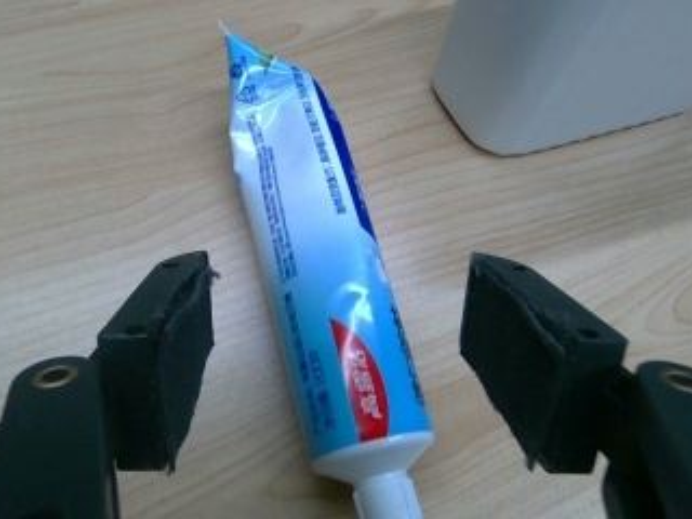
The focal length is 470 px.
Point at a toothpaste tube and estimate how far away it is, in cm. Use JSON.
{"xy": [355, 388], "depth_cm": 13.2}
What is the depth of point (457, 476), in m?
0.156
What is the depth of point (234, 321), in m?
0.179
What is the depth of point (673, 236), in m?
0.209
